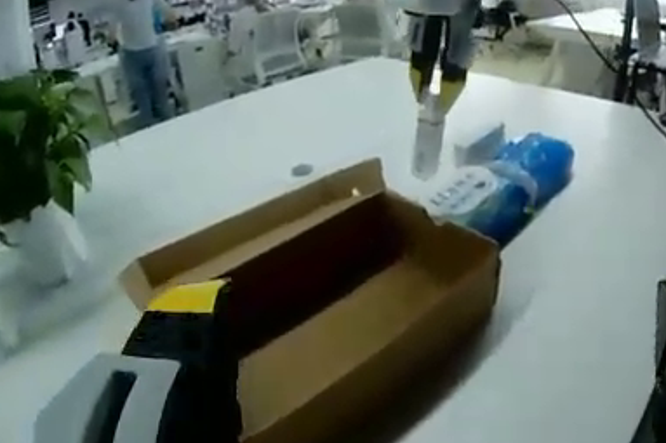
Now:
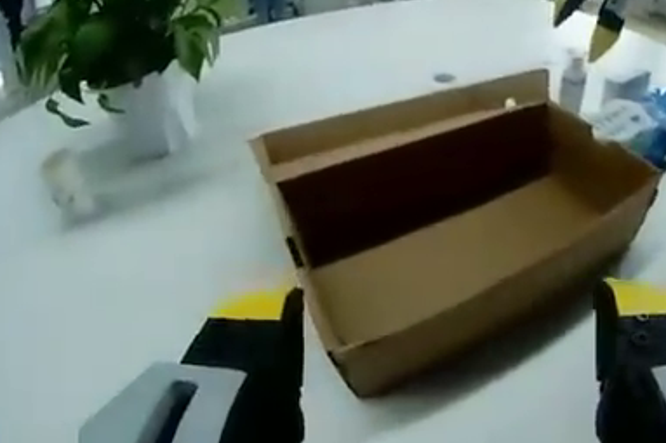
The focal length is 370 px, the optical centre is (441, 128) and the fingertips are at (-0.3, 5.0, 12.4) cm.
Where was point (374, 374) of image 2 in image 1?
out of view
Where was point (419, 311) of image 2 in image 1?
[292, 404]
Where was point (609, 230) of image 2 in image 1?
[456, 305]
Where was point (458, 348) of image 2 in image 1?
[328, 437]
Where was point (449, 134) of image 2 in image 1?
[303, 235]
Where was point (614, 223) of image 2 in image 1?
[460, 297]
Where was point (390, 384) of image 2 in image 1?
out of view
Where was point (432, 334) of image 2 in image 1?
[304, 425]
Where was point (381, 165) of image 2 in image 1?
[248, 272]
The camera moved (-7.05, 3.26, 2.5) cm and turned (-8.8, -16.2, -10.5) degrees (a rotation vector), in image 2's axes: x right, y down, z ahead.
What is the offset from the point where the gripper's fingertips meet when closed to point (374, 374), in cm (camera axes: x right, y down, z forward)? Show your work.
In image 1: out of view, so can't triangulate
Depth by eye ≈ 18.5 cm
Right of the camera ≈ -4.1 cm
Down from the camera ≈ 15.0 cm
From the fingertips = (right, down, depth) - fingertips = (-4.1, 15.0, 18.5) - (-0.3, 5.0, 12.4) = (-3.8, 10.0, 6.1) cm
Between the fingers? no
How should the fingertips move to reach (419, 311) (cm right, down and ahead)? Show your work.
In image 1: (292, 404)
Lens distortion: too large to triangulate
Depth by eye ≈ 26.6 cm
Right of the camera ≈ -1.7 cm
Down from the camera ≈ 14.5 cm
From the fingertips = (right, down, depth) - fingertips = (-1.7, 14.5, 26.6) - (-0.3, 5.0, 12.4) = (-1.4, 9.5, 14.2) cm
Between the fingers? no
